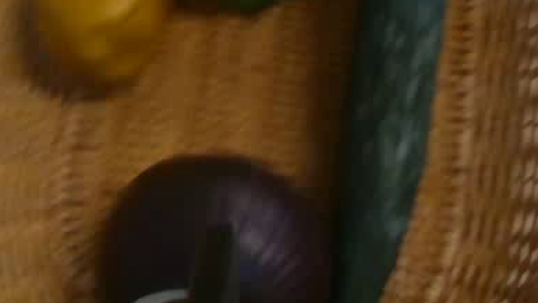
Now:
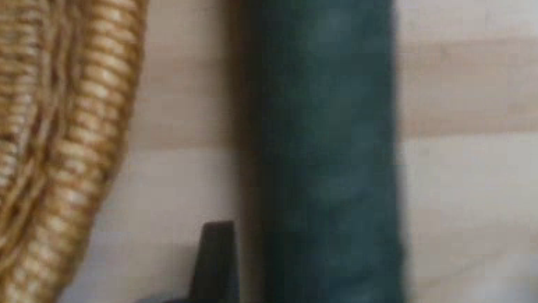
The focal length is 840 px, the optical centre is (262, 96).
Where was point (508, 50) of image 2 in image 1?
out of view
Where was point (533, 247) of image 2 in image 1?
out of view
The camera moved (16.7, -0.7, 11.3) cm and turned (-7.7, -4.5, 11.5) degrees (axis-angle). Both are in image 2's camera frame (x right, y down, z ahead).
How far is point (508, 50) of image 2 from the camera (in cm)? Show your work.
Match in image 1: out of view, so can't triangulate
Depth by eye ≈ 20.2 cm
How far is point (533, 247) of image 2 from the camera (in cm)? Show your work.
Match in image 1: out of view, so can't triangulate
Depth by eye ≈ 19.5 cm
